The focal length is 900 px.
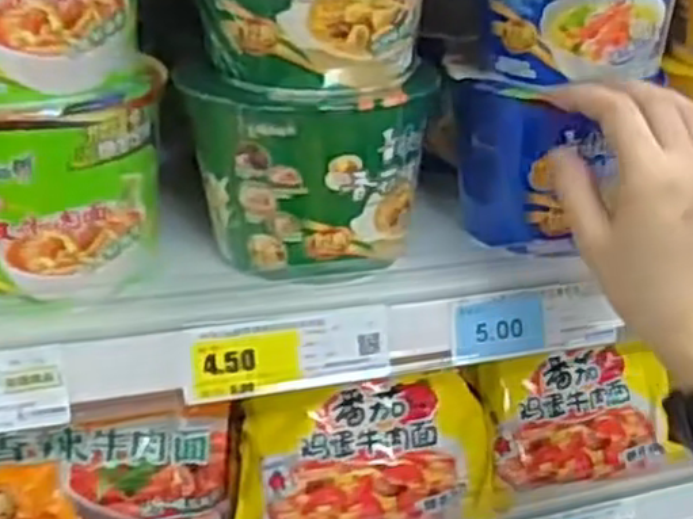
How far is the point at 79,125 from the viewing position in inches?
17.47

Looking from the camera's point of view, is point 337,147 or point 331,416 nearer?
point 337,147

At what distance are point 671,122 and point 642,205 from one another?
1.79 inches

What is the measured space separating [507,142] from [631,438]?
229mm

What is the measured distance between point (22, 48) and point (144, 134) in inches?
2.75

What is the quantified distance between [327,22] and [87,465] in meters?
0.297

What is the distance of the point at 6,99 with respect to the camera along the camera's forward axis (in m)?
0.433

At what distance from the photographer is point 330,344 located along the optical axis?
47.9cm

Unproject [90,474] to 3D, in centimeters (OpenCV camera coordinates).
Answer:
(-13.9, 12.3, 57.3)

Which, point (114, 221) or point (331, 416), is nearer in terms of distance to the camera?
point (114, 221)

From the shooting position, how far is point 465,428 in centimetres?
57.8

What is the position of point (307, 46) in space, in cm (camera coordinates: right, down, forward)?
(-1.6, -10.3, 44.8)

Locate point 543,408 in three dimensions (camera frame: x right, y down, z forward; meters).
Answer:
(0.128, 0.098, 0.578)

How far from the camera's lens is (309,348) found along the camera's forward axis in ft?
1.568

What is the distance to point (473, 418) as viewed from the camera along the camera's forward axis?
1.901ft

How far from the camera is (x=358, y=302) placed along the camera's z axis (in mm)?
484

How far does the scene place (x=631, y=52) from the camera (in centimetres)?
46.0

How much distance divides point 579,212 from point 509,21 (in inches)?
5.09

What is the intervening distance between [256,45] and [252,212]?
0.083 meters

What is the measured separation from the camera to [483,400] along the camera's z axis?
23.33 inches
